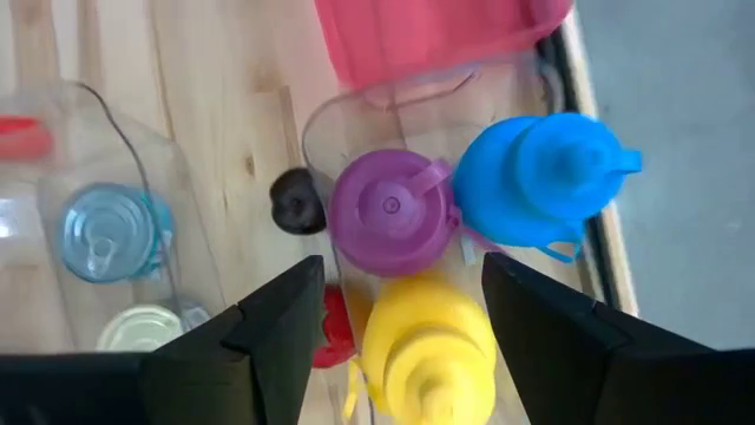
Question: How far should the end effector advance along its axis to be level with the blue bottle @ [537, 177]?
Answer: approximately 2.4 in

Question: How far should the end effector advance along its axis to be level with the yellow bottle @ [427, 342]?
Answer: approximately 1.4 in

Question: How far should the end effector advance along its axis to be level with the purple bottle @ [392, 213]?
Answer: approximately 1.9 in

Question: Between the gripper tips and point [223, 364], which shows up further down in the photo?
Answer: point [223, 364]

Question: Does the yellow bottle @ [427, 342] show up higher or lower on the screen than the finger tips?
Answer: lower

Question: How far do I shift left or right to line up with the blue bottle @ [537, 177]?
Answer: right: 2.3 in

